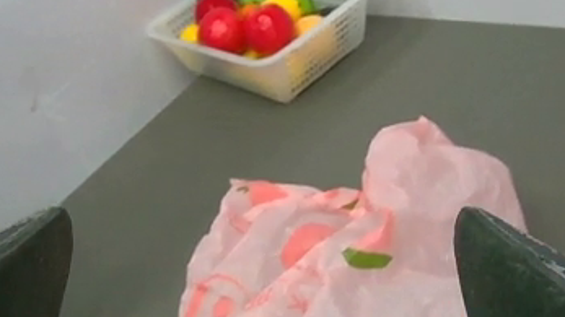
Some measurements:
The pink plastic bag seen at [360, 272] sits 37.4 centimetres from the gripper's fingertips.
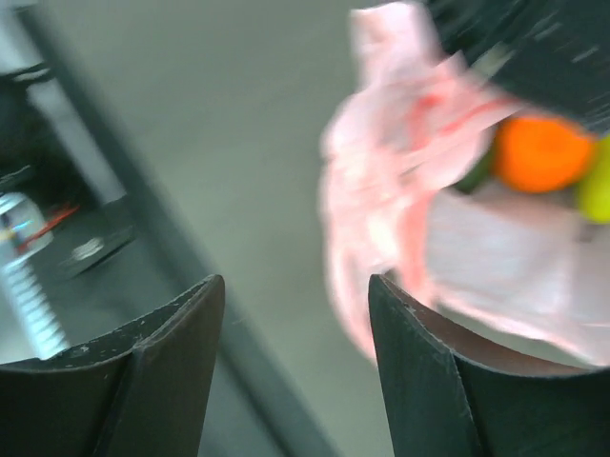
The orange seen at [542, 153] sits 27.2 centimetres from the gripper's fingertips.
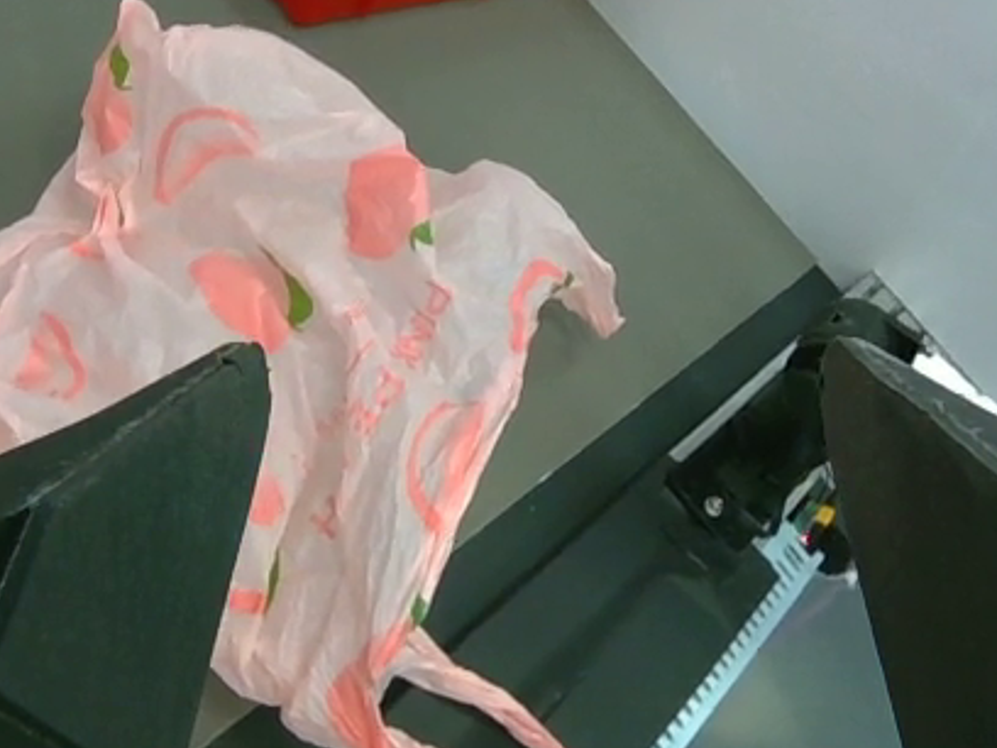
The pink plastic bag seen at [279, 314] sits 32.8 centimetres from the gripper's fingertips.
